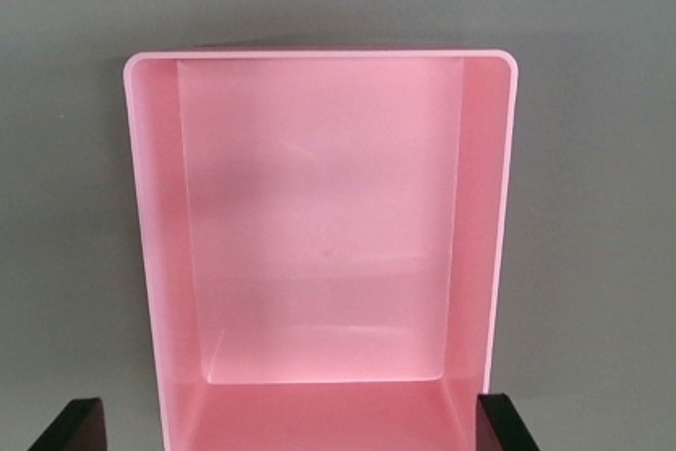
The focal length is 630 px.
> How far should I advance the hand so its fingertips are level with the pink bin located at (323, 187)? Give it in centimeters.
about 35 cm
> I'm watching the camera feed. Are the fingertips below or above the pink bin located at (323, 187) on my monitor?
below
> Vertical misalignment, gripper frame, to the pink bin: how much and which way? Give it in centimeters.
1 cm up
